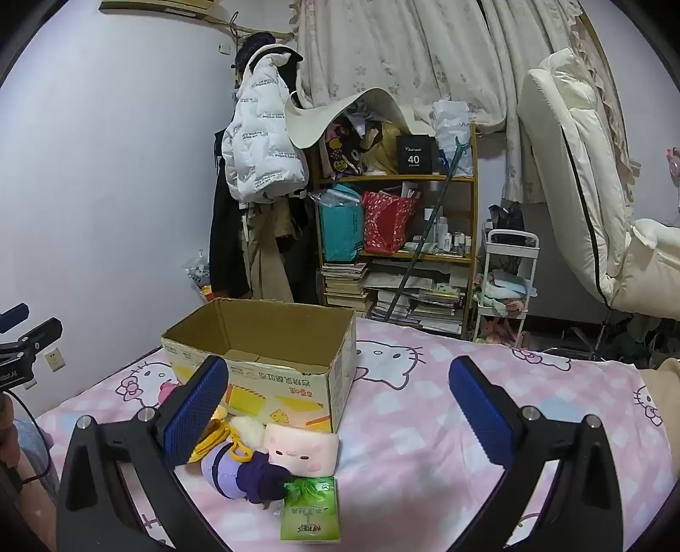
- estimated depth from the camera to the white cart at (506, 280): 85.1 centimetres
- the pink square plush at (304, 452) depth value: 21.5 centimetres
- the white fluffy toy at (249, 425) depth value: 26.2 centimetres
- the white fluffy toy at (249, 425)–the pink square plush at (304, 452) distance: 8.5 centimetres
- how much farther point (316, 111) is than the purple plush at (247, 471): 80.8 centimetres
